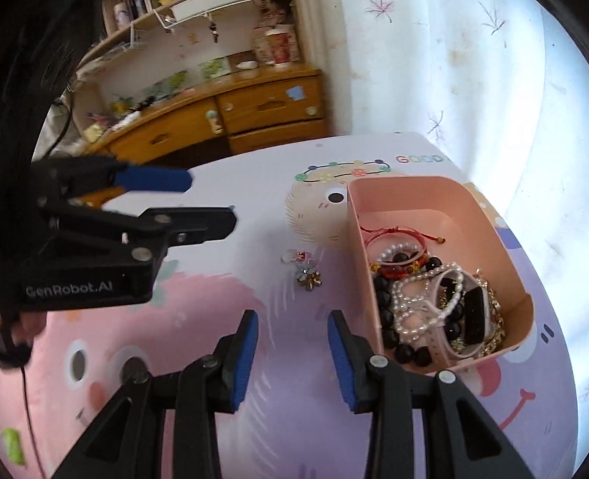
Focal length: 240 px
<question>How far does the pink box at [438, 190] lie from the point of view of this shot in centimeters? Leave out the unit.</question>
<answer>21.2</answer>
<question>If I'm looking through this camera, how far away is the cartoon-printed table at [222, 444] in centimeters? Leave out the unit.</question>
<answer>11.7</answer>
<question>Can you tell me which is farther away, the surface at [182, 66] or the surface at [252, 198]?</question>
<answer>surface at [182, 66]</answer>
